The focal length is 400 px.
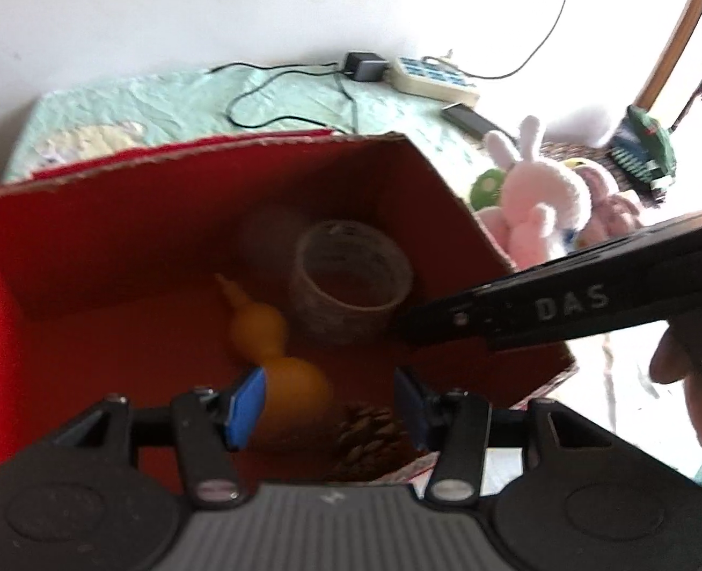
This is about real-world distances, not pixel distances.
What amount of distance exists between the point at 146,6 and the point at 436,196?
49.5 cm

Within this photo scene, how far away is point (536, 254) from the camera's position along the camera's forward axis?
0.276 meters

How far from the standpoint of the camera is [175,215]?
0.230m

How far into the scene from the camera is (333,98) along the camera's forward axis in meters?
0.540

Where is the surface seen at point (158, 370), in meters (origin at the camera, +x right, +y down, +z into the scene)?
(-0.133, 0.060, 0.250)

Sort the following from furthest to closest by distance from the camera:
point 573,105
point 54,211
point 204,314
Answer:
point 573,105
point 204,314
point 54,211

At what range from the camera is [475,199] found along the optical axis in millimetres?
397

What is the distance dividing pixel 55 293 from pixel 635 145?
1393 mm

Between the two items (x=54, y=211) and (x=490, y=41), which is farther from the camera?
(x=490, y=41)

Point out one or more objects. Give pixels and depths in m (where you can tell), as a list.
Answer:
- tape [346, 290]
- cone [367, 438]: 0.223 m
- gourd [271, 344]: 0.248 m

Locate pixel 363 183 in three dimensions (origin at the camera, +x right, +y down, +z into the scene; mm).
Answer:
(9, -74, 283)

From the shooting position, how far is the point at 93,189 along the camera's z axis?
18.4 cm

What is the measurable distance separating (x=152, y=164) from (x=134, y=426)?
160 millimetres

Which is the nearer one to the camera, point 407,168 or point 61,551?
point 61,551

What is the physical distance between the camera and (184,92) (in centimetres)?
47.0

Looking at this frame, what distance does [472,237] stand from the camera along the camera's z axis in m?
0.226

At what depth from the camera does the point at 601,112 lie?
1021 mm

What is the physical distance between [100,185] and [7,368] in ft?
0.429
